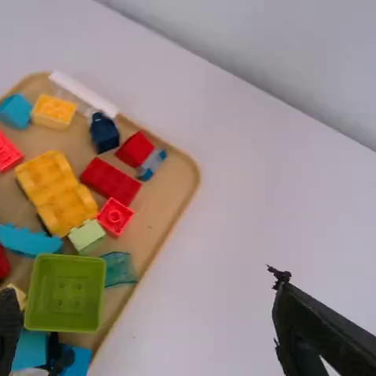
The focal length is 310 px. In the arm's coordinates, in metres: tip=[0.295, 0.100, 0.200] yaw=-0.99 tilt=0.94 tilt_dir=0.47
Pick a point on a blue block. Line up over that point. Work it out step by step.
Blue block: at (14, 110)
Where the gripper would land: (110, 333)
Error right in the picture ≈ -0.128 m
Error up in the picture ≈ 0.238 m
Picture right, in the arm's axes = (cos(yaw), sin(yaw)) = (cos(-0.99), sin(-0.99)) = (0.549, -0.836)
Picture up, in the arm's axes = (-sin(yaw), cos(yaw)) = (0.836, 0.549)
Move = error right · picture right + error up · picture up = -0.128 · (0.549, -0.836) + 0.238 · (0.836, 0.549) = (0.129, 0.238) m
Goal = tip + move = (0.295, 0.100) + (0.129, 0.238) = (0.424, 0.338) m
Length of the move = √(0.129² + 0.238²) = 0.271 m
Lined up to begin with (within 0.02 m)? 0.271 ≥ 0.02, so no
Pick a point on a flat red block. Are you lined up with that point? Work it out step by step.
Flat red block: at (111, 179)
Where the gripper would land: (110, 333)
Error right in the picture ≈ -0.008 m
Error up in the picture ≈ 0.159 m
Picture right, in the arm's axes = (cos(yaw), sin(yaw)) = (cos(-0.99), sin(-0.99)) = (0.549, -0.836)
Picture up, in the arm's axes = (-sin(yaw), cos(yaw)) = (0.836, 0.549)
Move = error right · picture right + error up · picture up = -0.008 · (0.549, -0.836) + 0.159 · (0.836, 0.549) = (0.129, 0.094) m
Goal = tip + move = (0.295, 0.100) + (0.129, 0.094) = (0.424, 0.194) m
Length of the move = √(0.129² + 0.094²) = 0.160 m
Lined up (within 0.02 m)? 0.160 ≥ 0.02, so no
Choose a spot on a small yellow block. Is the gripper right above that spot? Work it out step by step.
Small yellow block: at (52, 112)
Where the gripper would land: (110, 333)
Error right in the picture ≈ -0.085 m
Error up in the picture ≈ 0.245 m
Picture right, in the arm's axes = (cos(yaw), sin(yaw)) = (cos(-0.99), sin(-0.99)) = (0.549, -0.836)
Picture up, in the arm's axes = (-sin(yaw), cos(yaw)) = (0.836, 0.549)
Move = error right · picture right + error up · picture up = -0.085 · (0.549, -0.836) + 0.245 · (0.836, 0.549) = (0.158, 0.206) m
Goal = tip + move = (0.295, 0.100) + (0.158, 0.206) = (0.453, 0.306) m
Length of the move = √(0.158² + 0.206²) = 0.260 m
Lined up (within 0.02 m)? 0.260 ≥ 0.02, so no
